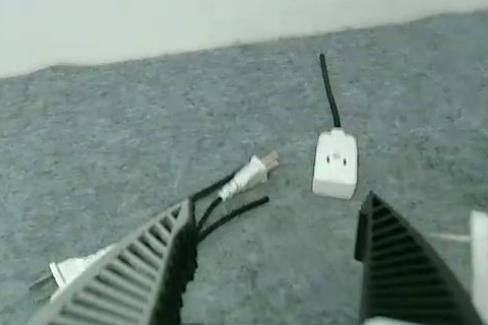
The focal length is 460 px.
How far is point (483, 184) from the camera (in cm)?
33.8
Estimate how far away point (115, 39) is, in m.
0.461
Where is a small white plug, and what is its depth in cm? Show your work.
Location: (254, 172)
Edge pixels: (229, 198), (275, 152)
Span in pixels = sqrt((275 - 229)**2 + (198 - 152)**2) = 65 px
Real span ~ 4.9 cm
Distance from the camera = focal length * real span / span in pixels = 460 * 4.9 / 65 = 34.7 cm
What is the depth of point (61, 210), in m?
0.337
